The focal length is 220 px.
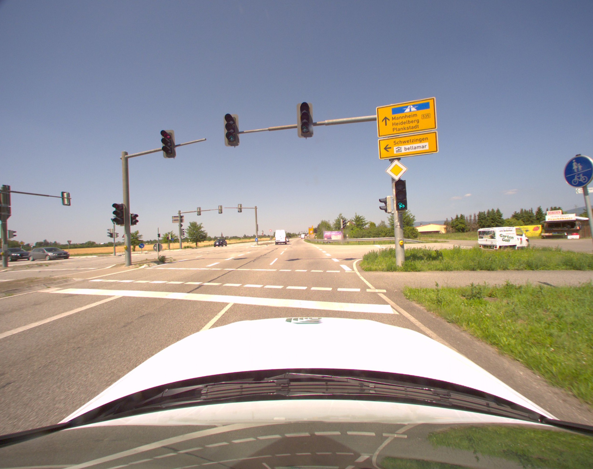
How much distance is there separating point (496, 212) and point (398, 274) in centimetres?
9253

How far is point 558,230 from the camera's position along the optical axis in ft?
90.0

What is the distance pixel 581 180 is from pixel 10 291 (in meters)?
14.3

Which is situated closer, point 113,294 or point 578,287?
point 578,287

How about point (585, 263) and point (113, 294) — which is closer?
point (113, 294)

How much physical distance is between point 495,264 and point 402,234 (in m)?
30.5

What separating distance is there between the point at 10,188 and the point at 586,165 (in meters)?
32.5

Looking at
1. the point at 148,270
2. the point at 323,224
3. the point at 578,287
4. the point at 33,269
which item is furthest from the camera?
the point at 323,224

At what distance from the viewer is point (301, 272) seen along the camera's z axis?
8.73 meters

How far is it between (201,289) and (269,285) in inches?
74.7

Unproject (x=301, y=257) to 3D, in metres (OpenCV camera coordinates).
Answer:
(0.04, 1.56, 14.75)

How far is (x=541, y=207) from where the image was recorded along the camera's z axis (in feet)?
240

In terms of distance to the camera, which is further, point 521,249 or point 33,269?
point 33,269

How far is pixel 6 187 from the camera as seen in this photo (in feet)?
59.0

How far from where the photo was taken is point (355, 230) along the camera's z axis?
46.4m

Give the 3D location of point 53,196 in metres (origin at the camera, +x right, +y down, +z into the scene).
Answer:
(-23.56, -3.42, 21.15)

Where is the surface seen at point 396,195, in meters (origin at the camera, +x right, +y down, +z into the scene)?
(3.48, -1.34, 8.06)

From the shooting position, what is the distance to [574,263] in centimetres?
751

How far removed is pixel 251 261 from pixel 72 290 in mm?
7526

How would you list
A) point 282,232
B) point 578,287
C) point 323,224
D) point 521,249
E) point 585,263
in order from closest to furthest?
point 578,287 → point 585,263 → point 521,249 → point 282,232 → point 323,224

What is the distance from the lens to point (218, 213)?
124 ft

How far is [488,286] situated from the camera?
5.12m

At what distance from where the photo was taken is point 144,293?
19.7 feet
